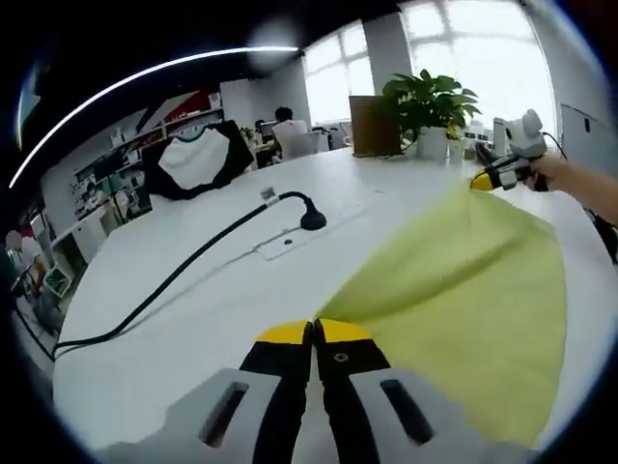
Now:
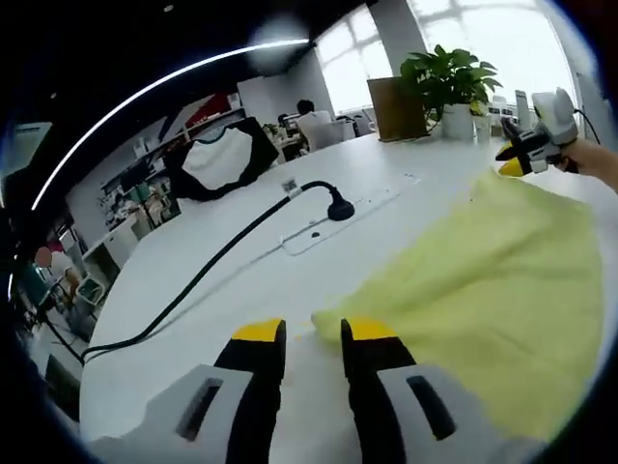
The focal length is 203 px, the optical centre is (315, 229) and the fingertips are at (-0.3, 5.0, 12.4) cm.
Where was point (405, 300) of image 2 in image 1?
[376, 306]
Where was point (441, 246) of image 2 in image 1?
[409, 259]
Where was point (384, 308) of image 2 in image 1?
[357, 313]
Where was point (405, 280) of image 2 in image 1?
[375, 288]
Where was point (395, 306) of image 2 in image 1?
[367, 312]
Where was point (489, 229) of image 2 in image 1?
[455, 244]
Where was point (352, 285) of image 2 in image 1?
[324, 291]
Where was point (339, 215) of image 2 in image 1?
[311, 225]
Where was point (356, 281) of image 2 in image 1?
[328, 289]
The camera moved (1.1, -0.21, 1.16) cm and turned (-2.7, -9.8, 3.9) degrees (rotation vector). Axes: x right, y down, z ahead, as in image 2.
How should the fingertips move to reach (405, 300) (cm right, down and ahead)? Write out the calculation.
Match in image 1: (376, 306)
Lens distortion: too large to triangulate
Estimated depth ≈ 13.2 cm
Right of the camera ≈ 6.5 cm
Down from the camera ≈ 5.2 cm
From the fingertips = (right, down, depth) − fingertips = (6.5, 5.2, 13.2) − (-0.3, 5.0, 12.4) = (6.8, 0.2, 0.8) cm
If I closed now, would that point be between the fingertips? no
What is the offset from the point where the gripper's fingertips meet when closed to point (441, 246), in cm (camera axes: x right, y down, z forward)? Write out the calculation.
Match in image 1: (409, 259)
Lens distortion: too large to triangulate
Estimated depth ≈ 16.6 cm
Right of the camera ≈ 12.0 cm
Down from the camera ≈ 1.7 cm
From the fingertips = (right, down, depth) − fingertips = (12.0, 1.7, 16.6) − (-0.3, 5.0, 12.4) = (12.3, -3.3, 4.2) cm
If I closed now, would that point be between the fingertips? no
